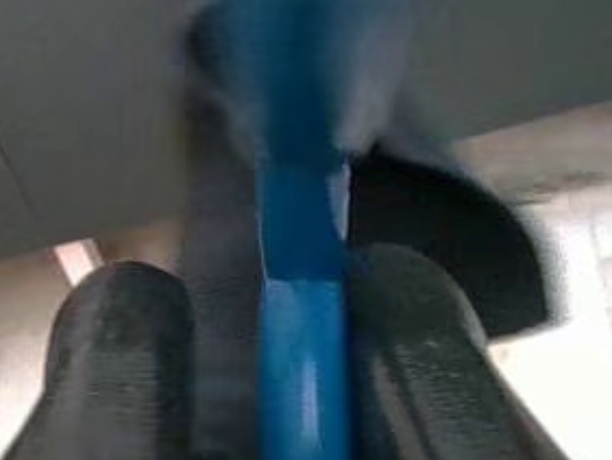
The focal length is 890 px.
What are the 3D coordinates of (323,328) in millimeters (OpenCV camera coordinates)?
(1, 9, 87)

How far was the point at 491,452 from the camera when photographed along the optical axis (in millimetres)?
69

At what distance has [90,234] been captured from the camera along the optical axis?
0.891m

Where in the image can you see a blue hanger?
(299, 153)

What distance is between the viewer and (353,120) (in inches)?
3.08

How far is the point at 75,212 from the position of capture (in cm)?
87.0

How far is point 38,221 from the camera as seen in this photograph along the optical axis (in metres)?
0.872

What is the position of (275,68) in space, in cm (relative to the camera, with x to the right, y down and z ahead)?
(-0.3, -1.3, 7.2)

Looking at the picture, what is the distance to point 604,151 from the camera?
1161 millimetres

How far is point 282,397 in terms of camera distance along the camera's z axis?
0.275ft

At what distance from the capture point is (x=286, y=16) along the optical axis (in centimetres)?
6.9
